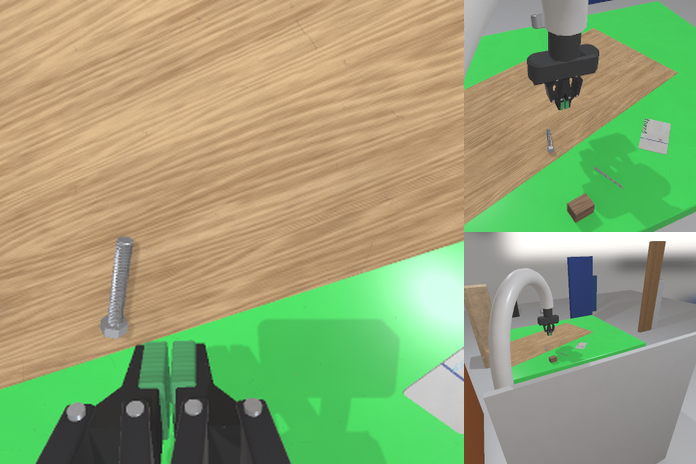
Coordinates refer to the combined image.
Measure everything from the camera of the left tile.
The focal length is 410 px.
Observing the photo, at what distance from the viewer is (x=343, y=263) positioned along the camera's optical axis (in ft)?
0.679

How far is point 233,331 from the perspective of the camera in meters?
0.222

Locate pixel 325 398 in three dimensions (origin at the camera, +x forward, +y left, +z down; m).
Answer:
(0.245, -0.053, 0.097)

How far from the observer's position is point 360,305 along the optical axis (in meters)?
0.219

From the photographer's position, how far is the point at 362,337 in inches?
8.95

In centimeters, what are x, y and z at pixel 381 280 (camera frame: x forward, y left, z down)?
(21.3, -7.4, 2.4)

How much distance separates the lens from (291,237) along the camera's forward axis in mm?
200

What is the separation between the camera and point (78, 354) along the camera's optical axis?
22.3 cm

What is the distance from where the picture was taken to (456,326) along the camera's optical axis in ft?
0.745

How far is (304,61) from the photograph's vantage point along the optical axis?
166 millimetres

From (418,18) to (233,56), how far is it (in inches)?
2.78
